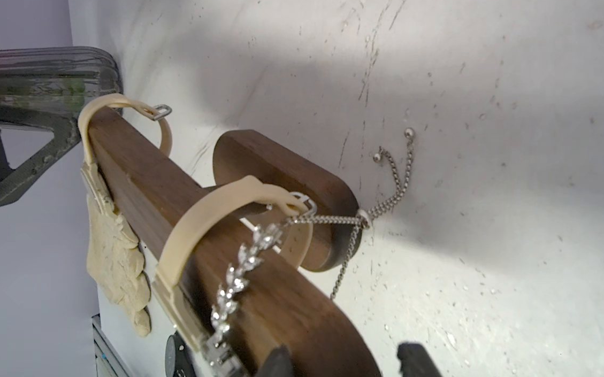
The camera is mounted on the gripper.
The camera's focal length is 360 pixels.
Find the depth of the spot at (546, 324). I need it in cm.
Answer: 12.9 cm or so.
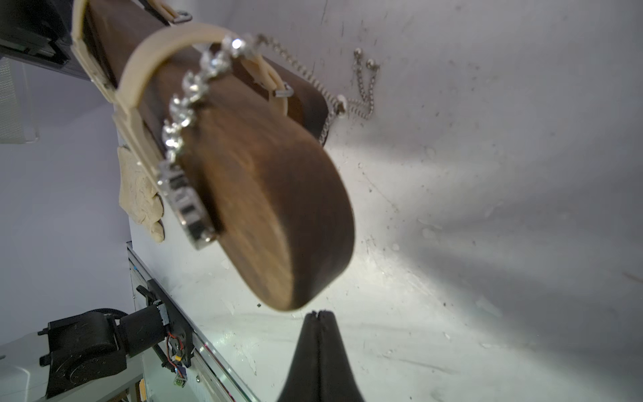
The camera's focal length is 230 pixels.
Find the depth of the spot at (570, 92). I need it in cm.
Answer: 7.5 cm or so.
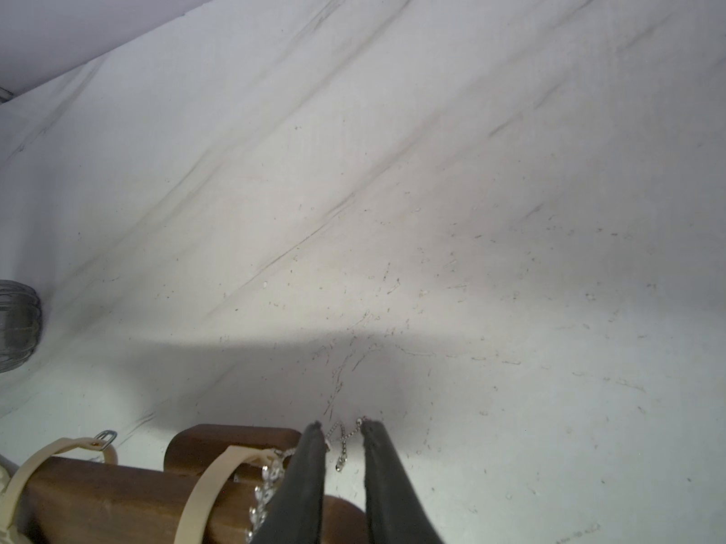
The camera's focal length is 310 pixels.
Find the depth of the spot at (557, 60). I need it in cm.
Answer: 18.9 cm or so.
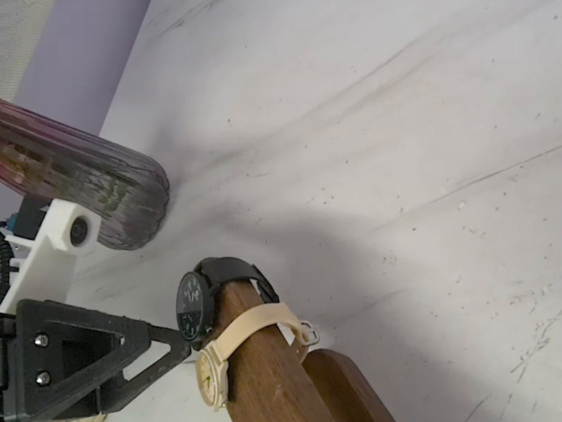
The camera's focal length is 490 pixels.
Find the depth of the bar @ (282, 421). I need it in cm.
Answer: 22.7 cm or so.
